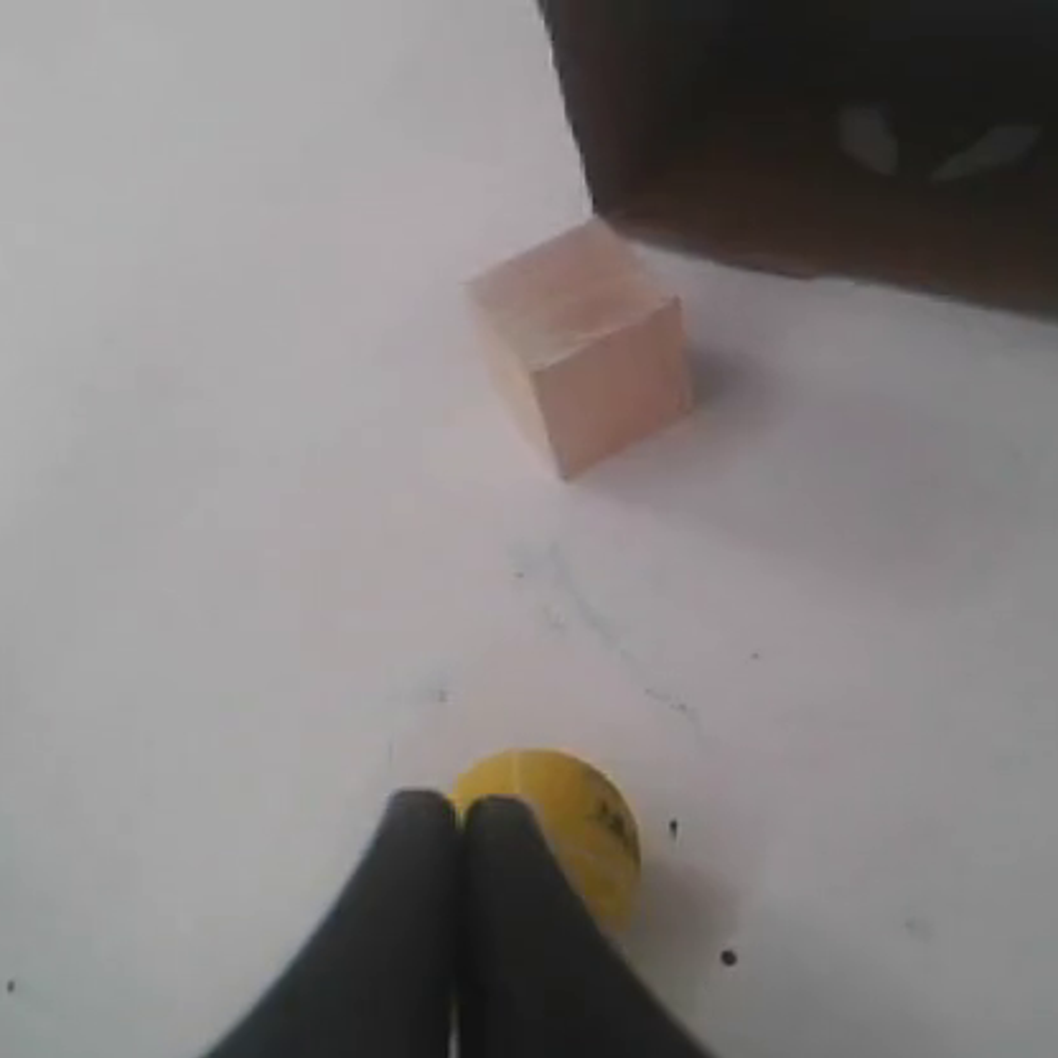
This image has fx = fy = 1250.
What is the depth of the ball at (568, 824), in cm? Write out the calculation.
Real size ≈ 5.5 cm
Edges: (481, 761), (639, 876)
Size in pixels = √((639 - 481)² + (876 - 761)²) = 195 px
Depth = focal length × real size / size in pixels = 1250 × 5.5 / 195 = 35.3 cm
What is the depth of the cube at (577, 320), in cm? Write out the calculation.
Real size ≈ 8.1 cm
Edges: (537, 245), (640, 438)
Size in pixels = √((640 - 537)² + (438 - 245)²) = 219 px
Depth = focal length × real size / size in pixels = 1250 × 8.1 / 219 = 46.2 cm
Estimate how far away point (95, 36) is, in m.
0.79
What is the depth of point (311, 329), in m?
0.56
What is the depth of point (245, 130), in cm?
67.7
